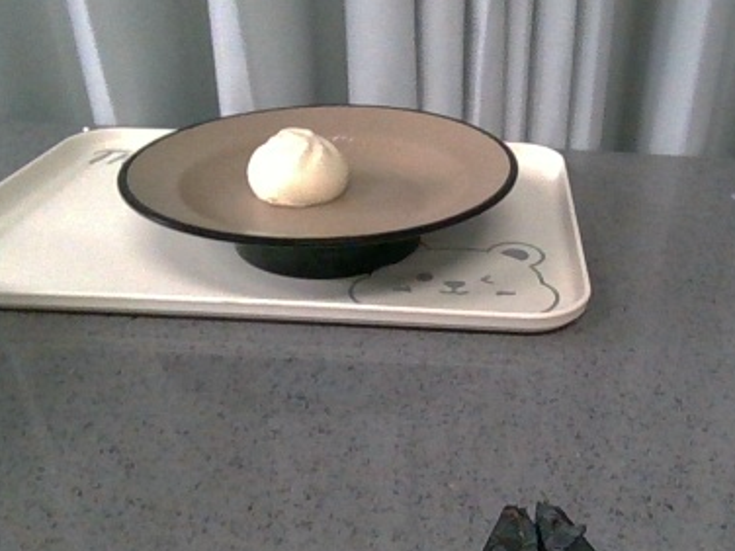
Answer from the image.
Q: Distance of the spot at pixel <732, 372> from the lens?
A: ~351 millimeters
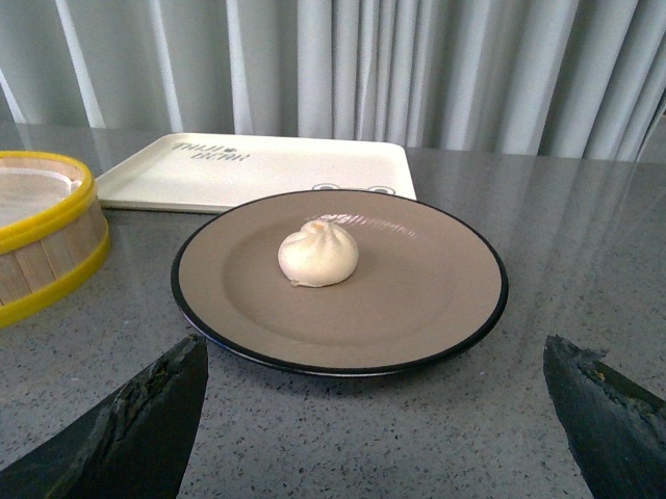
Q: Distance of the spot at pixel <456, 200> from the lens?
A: ~513 millimeters
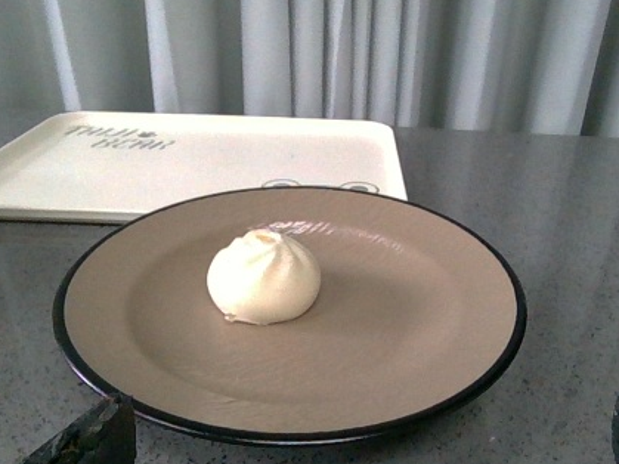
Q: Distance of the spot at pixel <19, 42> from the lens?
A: ~763 millimeters
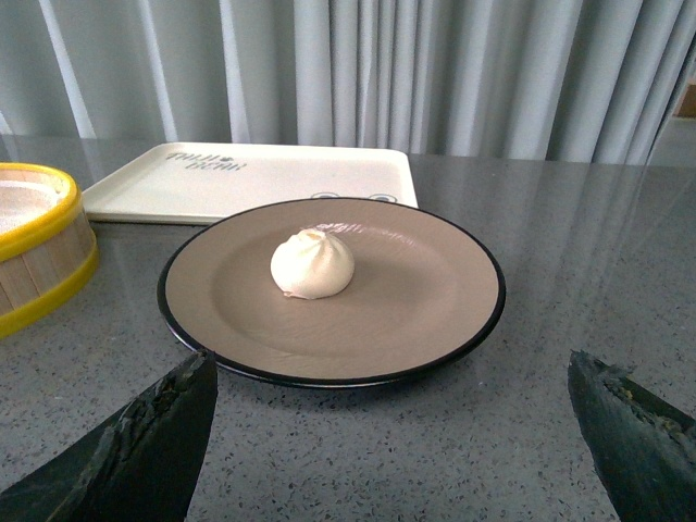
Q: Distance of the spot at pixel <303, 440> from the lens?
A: ~228 millimeters
